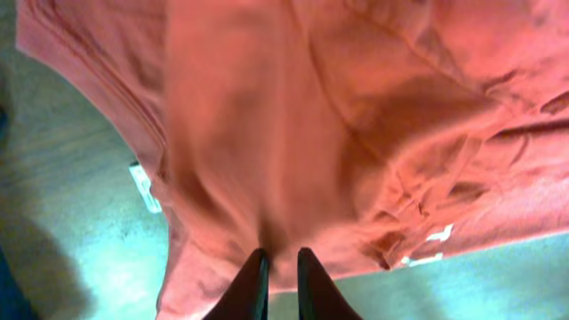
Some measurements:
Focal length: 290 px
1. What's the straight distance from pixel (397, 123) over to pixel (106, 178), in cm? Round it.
18 cm
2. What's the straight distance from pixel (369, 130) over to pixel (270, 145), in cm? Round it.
6 cm
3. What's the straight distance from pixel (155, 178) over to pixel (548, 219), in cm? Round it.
29 cm
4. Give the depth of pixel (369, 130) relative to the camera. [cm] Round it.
17 cm
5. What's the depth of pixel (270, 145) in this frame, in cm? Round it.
16 cm
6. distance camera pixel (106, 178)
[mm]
177 mm
